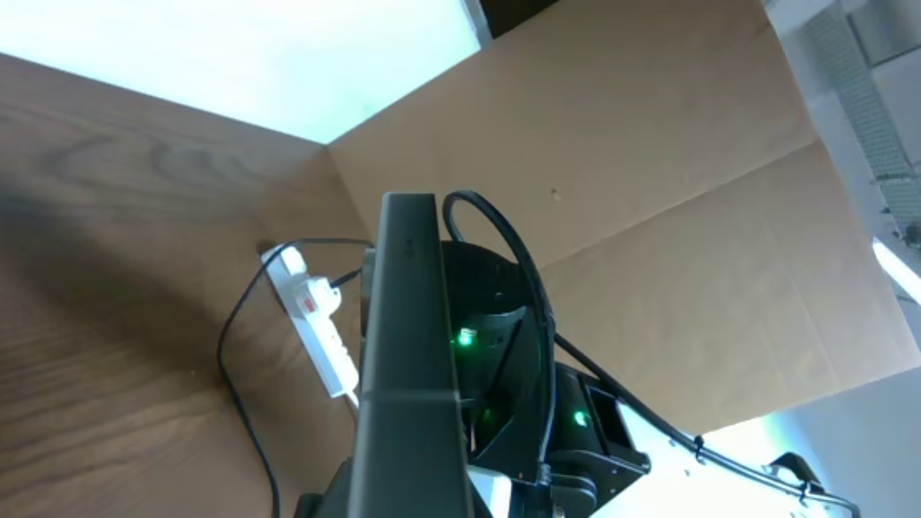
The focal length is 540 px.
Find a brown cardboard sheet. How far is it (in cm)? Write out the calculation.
Pixel: (730, 305)
Edge pixels: (677, 206), (772, 410)
Size in the image = √((772 − 677)² + (410 − 206)²) = 225 px
Physical size ≈ 39.2 cm
Depth = focal length × physical size ÷ size in the image = 540 × 39.2 ÷ 225 = 94.1 cm
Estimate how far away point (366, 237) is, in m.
1.061
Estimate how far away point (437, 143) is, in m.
1.000
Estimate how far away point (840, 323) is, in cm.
87.5
